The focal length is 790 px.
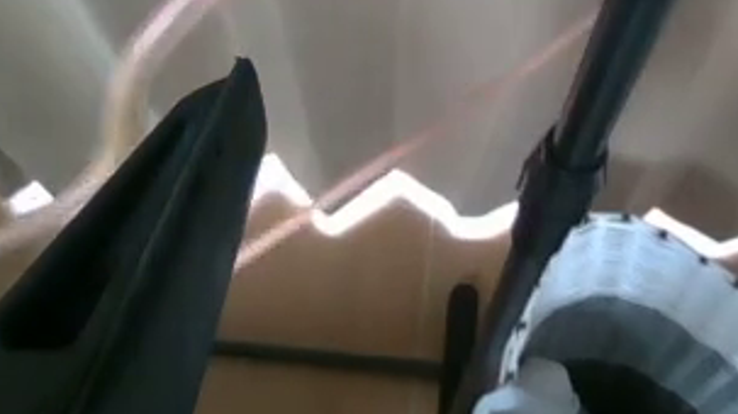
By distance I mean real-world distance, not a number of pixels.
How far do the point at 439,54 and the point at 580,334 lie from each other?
1.019 ft

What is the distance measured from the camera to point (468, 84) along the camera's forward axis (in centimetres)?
82.3

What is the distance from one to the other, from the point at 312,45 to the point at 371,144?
21.9cm

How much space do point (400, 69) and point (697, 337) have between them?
385mm

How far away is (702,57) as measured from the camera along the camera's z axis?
75.4 centimetres

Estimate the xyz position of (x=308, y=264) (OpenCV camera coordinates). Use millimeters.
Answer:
(-72, 73, 1070)

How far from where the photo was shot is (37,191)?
1111 mm

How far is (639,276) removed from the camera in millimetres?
699

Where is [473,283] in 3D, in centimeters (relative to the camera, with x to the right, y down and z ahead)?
(14.2, 10.1, 105.0)

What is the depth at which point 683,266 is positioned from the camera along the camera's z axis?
2.144ft

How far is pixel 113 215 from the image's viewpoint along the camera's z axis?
0.151 m

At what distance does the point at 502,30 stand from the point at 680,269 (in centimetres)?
26.8

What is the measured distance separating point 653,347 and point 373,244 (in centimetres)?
42.1

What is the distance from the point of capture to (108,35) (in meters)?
0.767

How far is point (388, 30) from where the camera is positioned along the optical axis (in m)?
0.731

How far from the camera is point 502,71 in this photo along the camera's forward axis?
0.787 meters

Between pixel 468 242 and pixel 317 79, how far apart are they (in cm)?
35.3

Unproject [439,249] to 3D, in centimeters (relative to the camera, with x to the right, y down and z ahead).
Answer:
(9.9, 5.7, 106.6)

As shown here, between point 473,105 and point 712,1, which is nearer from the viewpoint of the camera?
point 712,1
